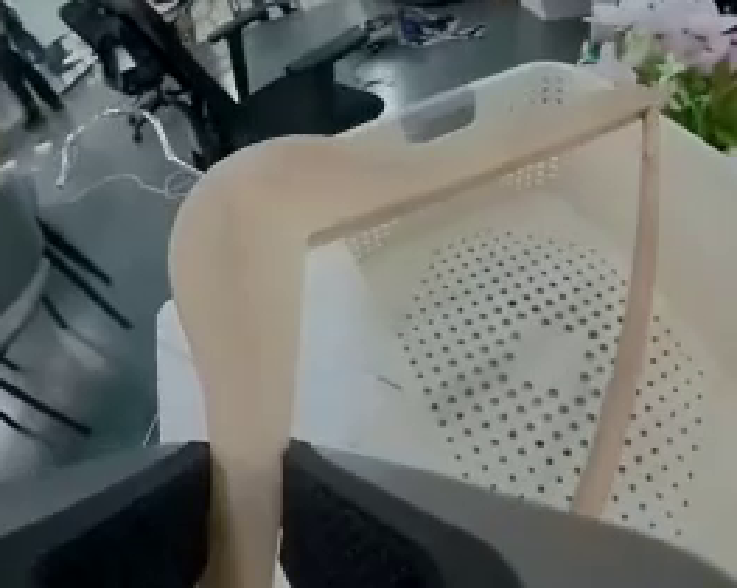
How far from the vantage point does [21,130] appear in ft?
10.989

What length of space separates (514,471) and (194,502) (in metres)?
0.259

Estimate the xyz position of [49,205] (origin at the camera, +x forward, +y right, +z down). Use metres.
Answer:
(2.136, -2.006, -0.533)

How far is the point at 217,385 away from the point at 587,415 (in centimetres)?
29.1

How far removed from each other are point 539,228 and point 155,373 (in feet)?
4.186

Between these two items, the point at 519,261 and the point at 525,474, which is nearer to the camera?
the point at 525,474

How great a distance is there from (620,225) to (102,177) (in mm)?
2703

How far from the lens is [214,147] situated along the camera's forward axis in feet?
3.704

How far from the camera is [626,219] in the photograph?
358 millimetres

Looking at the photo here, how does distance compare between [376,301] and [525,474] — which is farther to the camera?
[376,301]

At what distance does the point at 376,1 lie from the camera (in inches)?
132.01

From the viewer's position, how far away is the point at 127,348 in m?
1.364

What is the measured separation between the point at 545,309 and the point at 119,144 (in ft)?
9.808

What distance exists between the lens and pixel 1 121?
318.7cm

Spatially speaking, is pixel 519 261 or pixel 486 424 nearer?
pixel 486 424

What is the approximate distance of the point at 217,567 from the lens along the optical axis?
0.102 m

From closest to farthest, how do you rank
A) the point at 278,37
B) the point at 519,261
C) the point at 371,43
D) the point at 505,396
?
the point at 505,396 < the point at 519,261 < the point at 371,43 < the point at 278,37

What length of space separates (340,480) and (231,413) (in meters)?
0.036

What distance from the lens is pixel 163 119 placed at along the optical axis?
8.341 feet

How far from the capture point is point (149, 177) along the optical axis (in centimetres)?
207.9

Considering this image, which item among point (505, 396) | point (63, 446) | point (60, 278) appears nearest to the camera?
point (505, 396)

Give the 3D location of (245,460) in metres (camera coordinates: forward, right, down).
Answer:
(0.105, -0.031, 0.045)

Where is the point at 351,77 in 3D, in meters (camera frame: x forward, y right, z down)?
(2.417, -0.058, -1.329)
